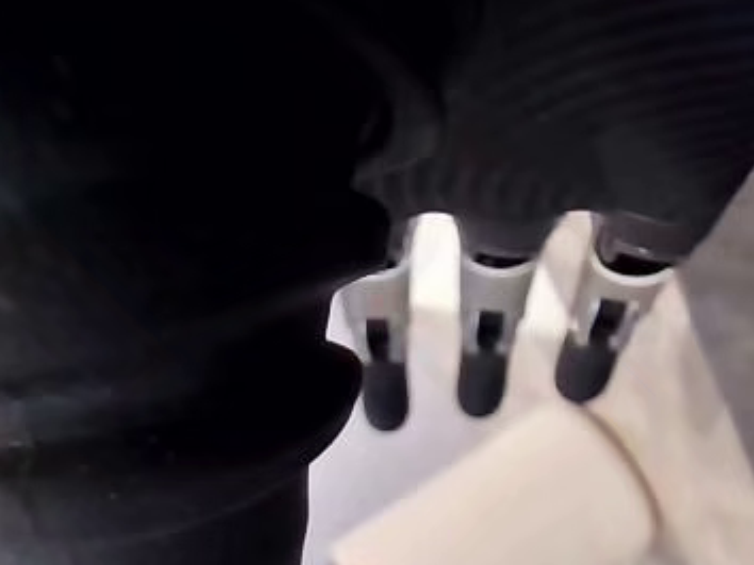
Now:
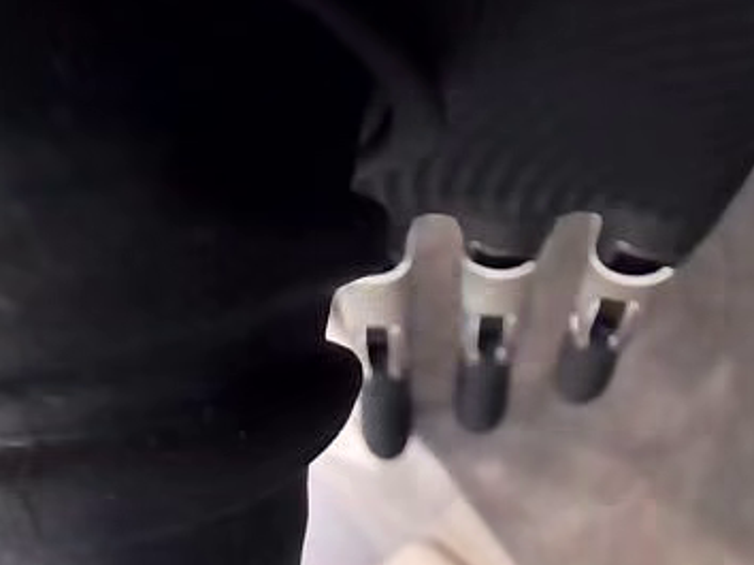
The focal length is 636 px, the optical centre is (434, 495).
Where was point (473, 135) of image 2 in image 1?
on the gripper
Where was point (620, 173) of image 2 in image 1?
on the gripper
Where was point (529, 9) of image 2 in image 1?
on the gripper
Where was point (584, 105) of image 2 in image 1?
on the gripper
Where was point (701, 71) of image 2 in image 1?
on the gripper
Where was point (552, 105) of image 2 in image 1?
on the gripper
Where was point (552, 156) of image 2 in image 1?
on the gripper
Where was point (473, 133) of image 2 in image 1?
on the gripper
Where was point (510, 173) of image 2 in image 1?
on the gripper
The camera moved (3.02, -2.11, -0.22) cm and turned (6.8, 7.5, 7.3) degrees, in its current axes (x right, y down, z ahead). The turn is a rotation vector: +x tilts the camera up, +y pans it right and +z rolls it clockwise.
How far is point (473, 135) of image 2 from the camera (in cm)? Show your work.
Match in image 1: it moves with the camera, so can't triangulate
Estimated depth: about 7.5 cm
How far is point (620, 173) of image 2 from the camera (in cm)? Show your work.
Match in image 1: it moves with the camera, so can't triangulate
Estimated depth: about 8.6 cm
